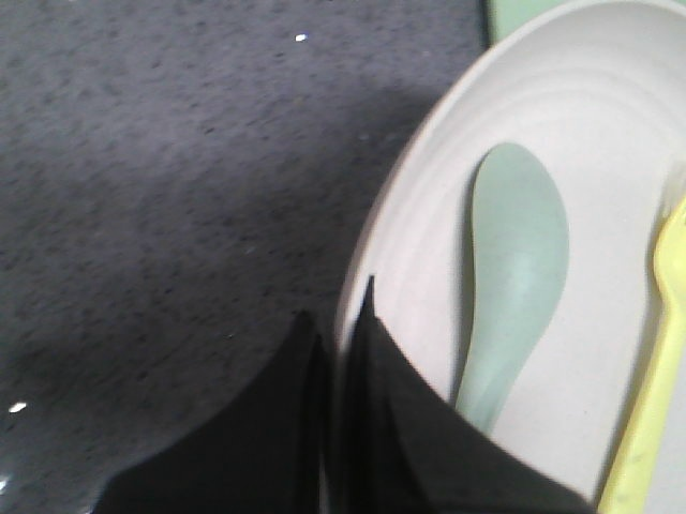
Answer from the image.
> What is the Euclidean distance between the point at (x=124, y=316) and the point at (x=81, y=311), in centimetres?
Around 1.4 centimetres.
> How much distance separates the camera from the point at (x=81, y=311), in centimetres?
Around 19.0 centimetres.
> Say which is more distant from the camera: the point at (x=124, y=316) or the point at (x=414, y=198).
The point at (x=124, y=316).
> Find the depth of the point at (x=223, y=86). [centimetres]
Around 22.6 centimetres.
